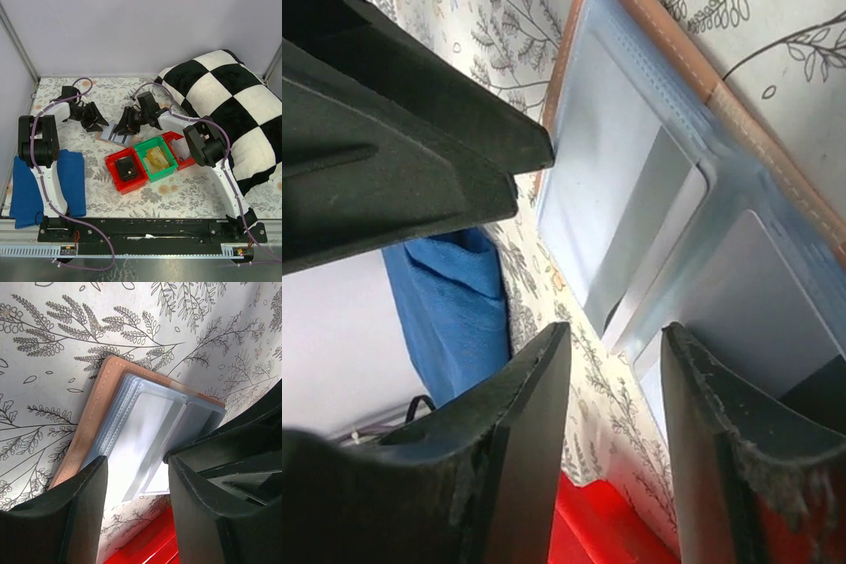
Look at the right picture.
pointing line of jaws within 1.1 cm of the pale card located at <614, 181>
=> No
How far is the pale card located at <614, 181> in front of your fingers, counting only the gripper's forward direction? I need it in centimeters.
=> 3 cm
